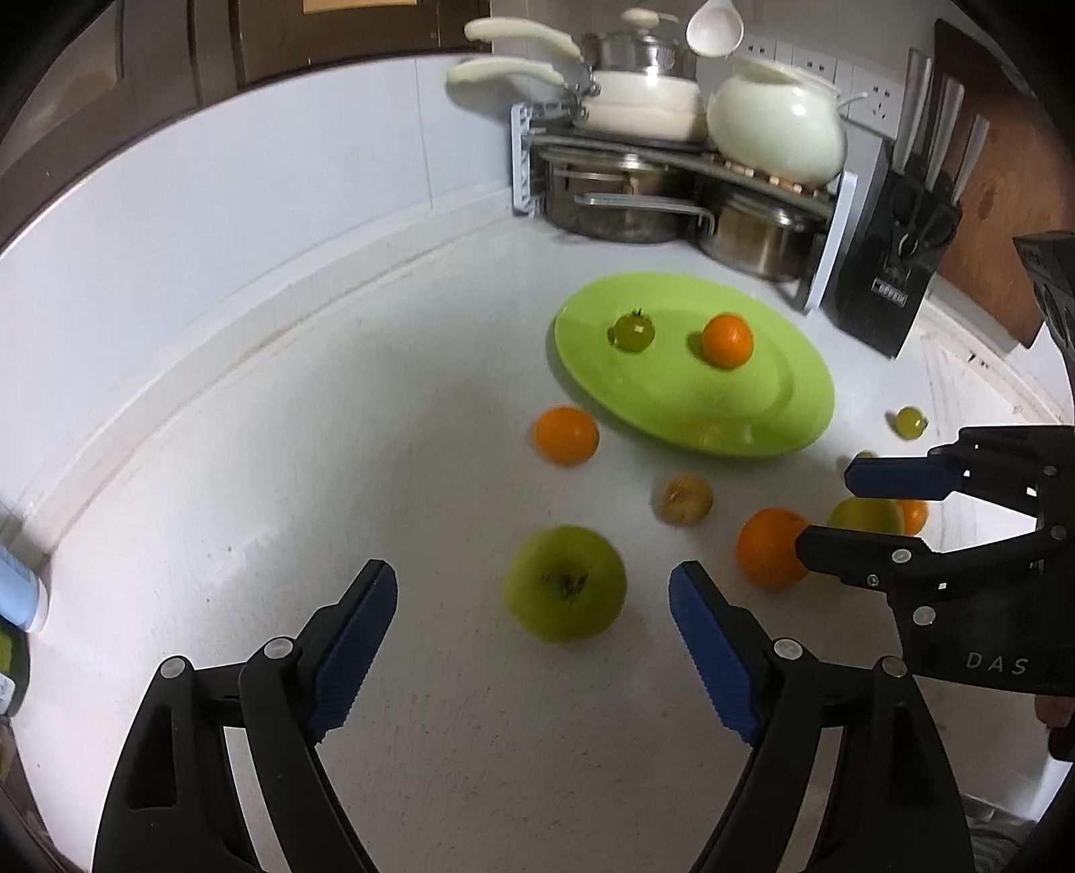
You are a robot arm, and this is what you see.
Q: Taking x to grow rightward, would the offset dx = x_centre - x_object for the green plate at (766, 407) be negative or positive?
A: negative
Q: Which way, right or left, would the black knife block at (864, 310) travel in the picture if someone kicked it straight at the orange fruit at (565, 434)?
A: left
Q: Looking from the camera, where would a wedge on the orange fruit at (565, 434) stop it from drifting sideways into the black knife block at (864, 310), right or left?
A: right
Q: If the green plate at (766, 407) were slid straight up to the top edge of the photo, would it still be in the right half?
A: yes
